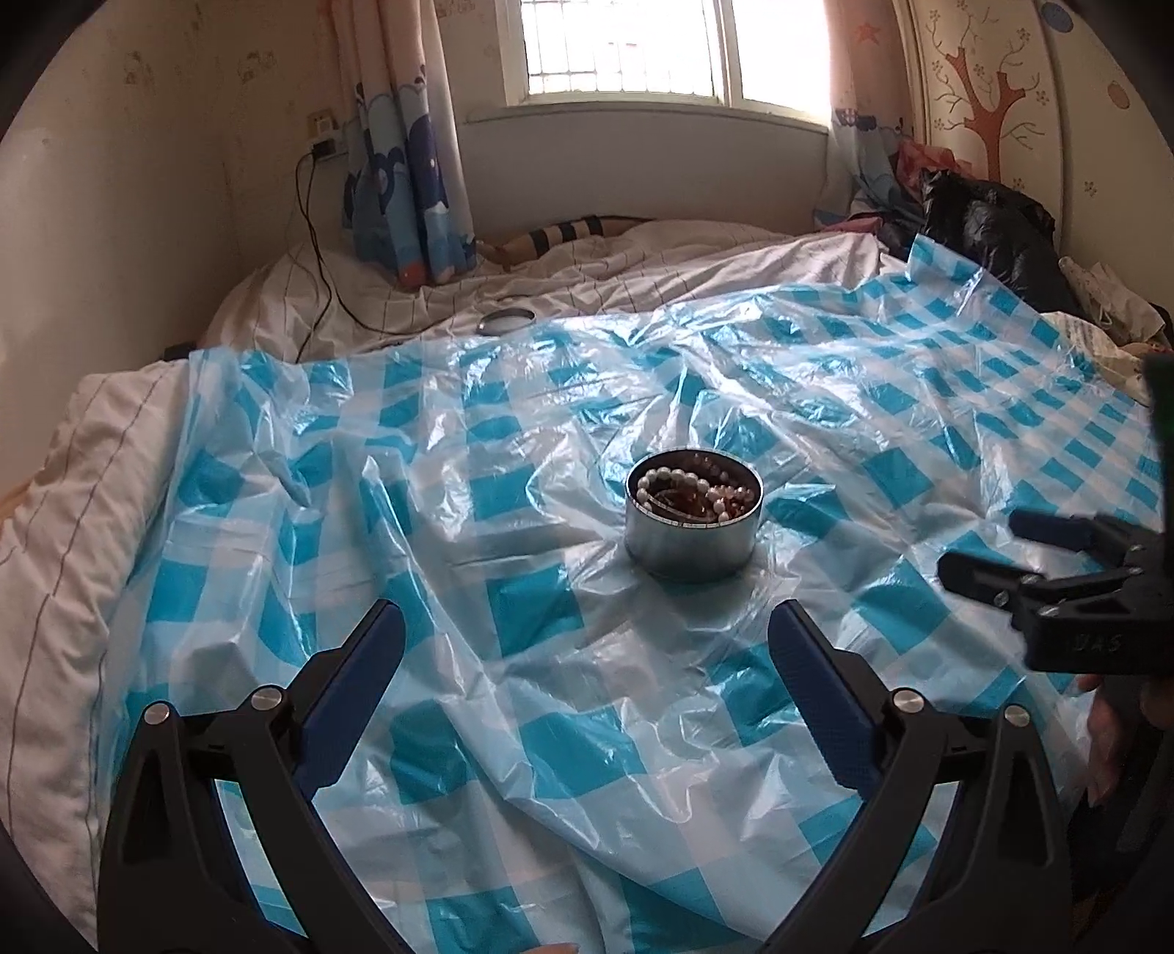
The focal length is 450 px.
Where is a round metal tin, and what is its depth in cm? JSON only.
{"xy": [690, 525], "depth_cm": 27.1}
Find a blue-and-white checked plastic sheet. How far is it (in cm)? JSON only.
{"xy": [529, 601], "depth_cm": 28.7}
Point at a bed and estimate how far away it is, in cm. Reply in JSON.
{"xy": [660, 257], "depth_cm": 91.4}
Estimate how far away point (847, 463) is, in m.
0.354
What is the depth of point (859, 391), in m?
0.449
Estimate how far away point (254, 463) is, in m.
0.333
